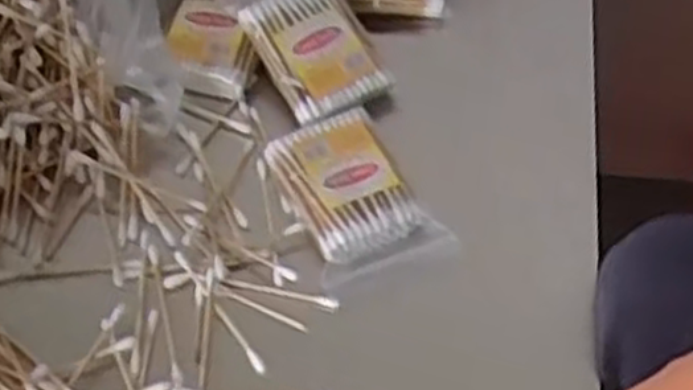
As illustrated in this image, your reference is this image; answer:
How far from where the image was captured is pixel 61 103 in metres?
0.510

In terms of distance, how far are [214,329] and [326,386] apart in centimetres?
6.0

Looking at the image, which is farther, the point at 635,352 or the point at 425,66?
the point at 425,66

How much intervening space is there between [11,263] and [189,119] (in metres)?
0.118

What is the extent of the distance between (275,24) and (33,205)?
0.152 meters

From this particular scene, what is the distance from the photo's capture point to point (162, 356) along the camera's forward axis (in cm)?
46.8

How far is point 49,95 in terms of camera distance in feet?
1.663

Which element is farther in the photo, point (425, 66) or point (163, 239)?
point (425, 66)

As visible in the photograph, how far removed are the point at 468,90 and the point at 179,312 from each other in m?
0.198

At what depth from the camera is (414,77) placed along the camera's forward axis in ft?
1.823

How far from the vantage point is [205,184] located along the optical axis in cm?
50.9

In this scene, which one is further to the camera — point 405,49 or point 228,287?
point 405,49

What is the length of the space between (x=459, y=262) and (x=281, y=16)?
0.159 m

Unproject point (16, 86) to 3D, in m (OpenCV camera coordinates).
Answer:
(-0.164, -0.054, 0.514)

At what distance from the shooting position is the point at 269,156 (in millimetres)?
510

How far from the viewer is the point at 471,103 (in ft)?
1.806

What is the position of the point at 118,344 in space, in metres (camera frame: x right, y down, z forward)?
(-0.103, 0.068, 0.465)

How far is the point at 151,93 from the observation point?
51.3cm

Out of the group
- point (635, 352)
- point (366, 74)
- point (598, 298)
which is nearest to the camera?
point (635, 352)

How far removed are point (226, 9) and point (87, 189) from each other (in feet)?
0.395

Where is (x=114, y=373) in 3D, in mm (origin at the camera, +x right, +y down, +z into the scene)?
(-106, 81, 469)

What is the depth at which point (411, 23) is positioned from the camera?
0.569 meters

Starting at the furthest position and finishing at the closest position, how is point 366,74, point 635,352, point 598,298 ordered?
point 366,74, point 598,298, point 635,352
